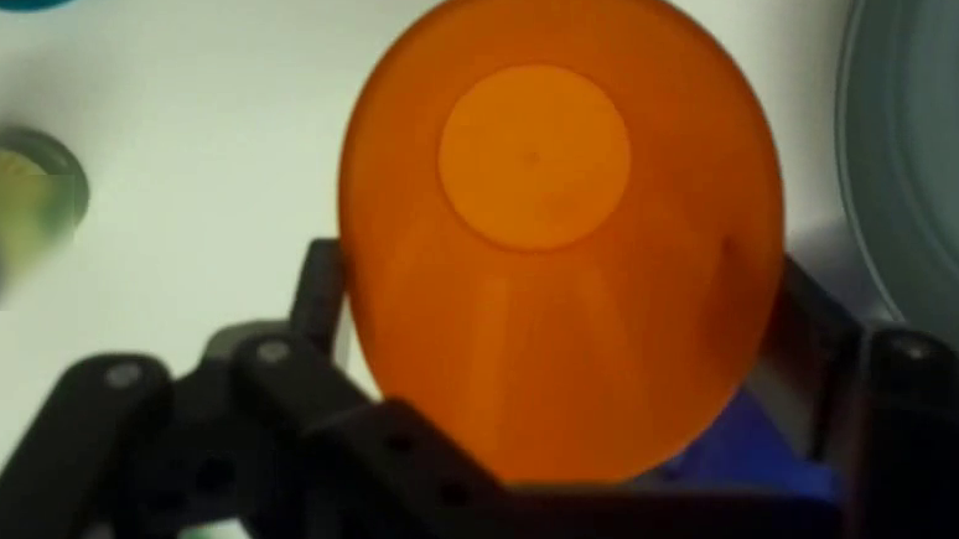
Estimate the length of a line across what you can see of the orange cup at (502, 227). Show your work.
Real size: about 7.5 cm
Endpoints: (340, 227), (782, 227)
Apparent size = 782 - 340 = 442 px
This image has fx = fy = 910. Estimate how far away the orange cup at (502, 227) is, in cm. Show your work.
Depth = focal length * real size / apparent size = 910 * 7.5 / 442 = 15.4 cm
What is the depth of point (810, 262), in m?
0.30
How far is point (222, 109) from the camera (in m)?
0.32
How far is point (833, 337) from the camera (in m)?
0.13
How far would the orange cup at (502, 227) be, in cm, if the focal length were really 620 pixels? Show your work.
Depth = focal length * real size / apparent size = 620 * 7.5 / 442 = 10.5 cm
